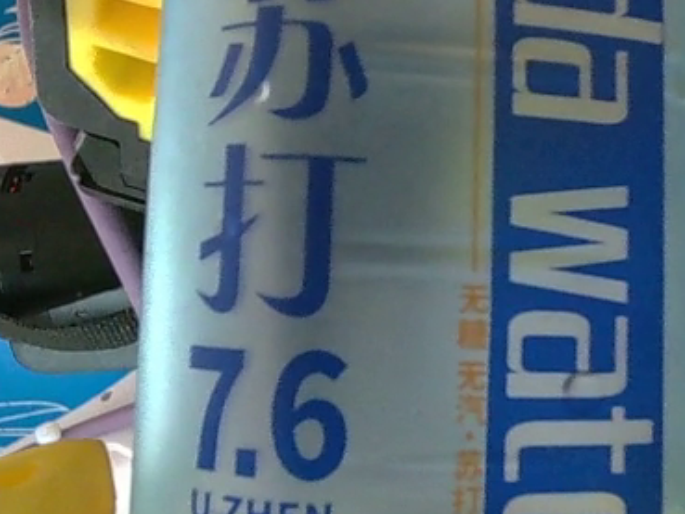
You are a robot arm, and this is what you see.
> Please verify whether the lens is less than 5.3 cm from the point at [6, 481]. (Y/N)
N
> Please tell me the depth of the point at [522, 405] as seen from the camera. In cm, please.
~5.6 cm
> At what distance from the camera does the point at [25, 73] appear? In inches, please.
~21.4 in
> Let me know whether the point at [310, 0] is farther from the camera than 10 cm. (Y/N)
N
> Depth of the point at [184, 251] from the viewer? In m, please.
~0.060 m
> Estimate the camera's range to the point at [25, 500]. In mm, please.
~75 mm
